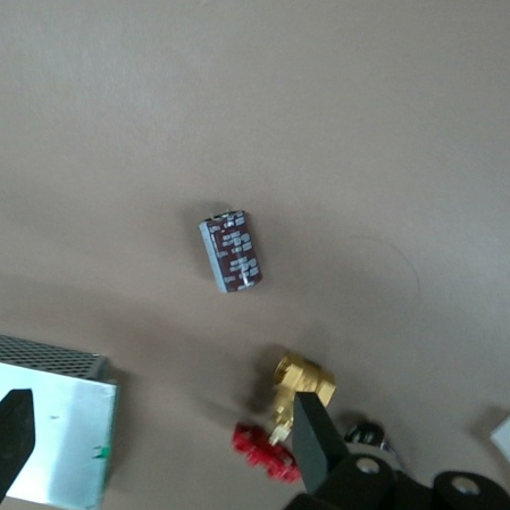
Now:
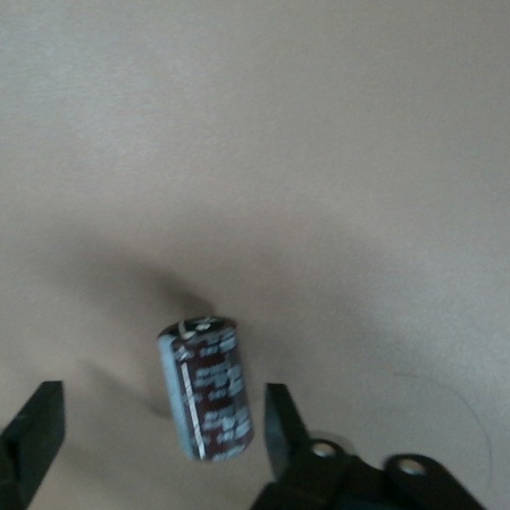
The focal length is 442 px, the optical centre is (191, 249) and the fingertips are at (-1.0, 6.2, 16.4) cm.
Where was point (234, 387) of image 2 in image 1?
[246, 246]
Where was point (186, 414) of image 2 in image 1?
[219, 264]
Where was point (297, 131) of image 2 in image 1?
[272, 89]
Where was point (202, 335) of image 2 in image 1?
[224, 217]
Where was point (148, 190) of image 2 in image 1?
[183, 137]
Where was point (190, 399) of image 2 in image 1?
[220, 254]
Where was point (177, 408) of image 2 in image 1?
[214, 263]
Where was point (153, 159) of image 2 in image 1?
[185, 118]
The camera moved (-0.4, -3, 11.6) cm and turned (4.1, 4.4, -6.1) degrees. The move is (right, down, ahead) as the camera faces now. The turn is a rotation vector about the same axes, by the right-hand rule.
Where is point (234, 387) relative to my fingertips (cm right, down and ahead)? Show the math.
Same point in image 1: (246, 246)
Lens distortion: small
With the camera's turn undone = (246, 246) rotated by (-4.1, -4.4, 6.1) degrees = (210, 282)
Disparity in y = 282 - 387 = -105 px
Pixels from centre = 282 - 249 = 33 px
Depth = (focal length * move down - pixels from centre * move ahead) / disparity = (442 * (-3) - 33 * 11.6) / (-105) = (-1326 - 382.8) / (-105) = -1708.8 / (-105) = 16.3 cm
Right of the camera = (x - centre x) * depth / focal length = (234 - 191) * 16.3 / 442 = 1.6 cm
Down from the camera = (y - centre y) * depth / focal length = (387 - 249) * 16.3 / 442 = 5.1 cm
Offset = (right, down, depth) - fingertips = (1.6, 5.1, 16.3) - (-1.0, 6.2, 16.4) = (2.6, -1.1, -0.1) cm
If I closed now, would that point be between the fingertips? maybe
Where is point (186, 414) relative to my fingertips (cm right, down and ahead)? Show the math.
Same point in image 1: (219, 264)
Lens distortion: small
With the camera's turn undone = (219, 264) rotated by (-4.1, -4.4, 6.1) degrees = (182, 297)
Disparity in y = 297 - 414 = -117 px
Pixels from centre = 297 - 249 = 48 px
Depth = (focal length * move down - pixels from centre * move ahead) / disparity = (442 * (-3) - 48 * 11.6) / (-117) = (-1326 - 556.8) / (-117) = -1882.8 / (-117) = 16.1 cm
Right of the camera = (x - centre x) * depth / focal length = (186 - 191) * 16.1 / 442 = -0.2 cm
Down from the camera = (y - centre y) * depth / focal length = (414 - 249) * 16.1 / 442 = 6.0 cm
Offset = (right, down, depth) - fingertips = (-0.2, 6.0, 16.1) - (-1.0, 6.2, 16.4) = (0.8, -0.2, -0.3) cm
If I closed now, would that point be between the fingertips? yes
